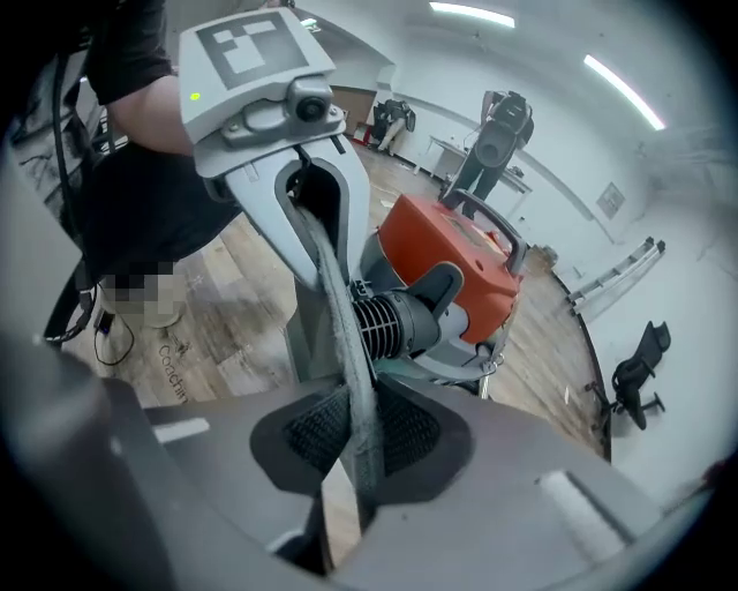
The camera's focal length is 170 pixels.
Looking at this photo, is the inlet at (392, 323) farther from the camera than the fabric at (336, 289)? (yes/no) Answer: Yes.
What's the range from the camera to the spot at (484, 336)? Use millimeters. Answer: About 188 mm.
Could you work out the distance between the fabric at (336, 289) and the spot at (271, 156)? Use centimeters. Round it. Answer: 10 cm or so.
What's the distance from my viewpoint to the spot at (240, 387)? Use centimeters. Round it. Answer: It's roughly 34 cm from the lens.
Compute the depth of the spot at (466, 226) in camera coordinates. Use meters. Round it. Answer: About 0.23 m.
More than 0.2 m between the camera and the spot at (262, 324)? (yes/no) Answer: Yes.
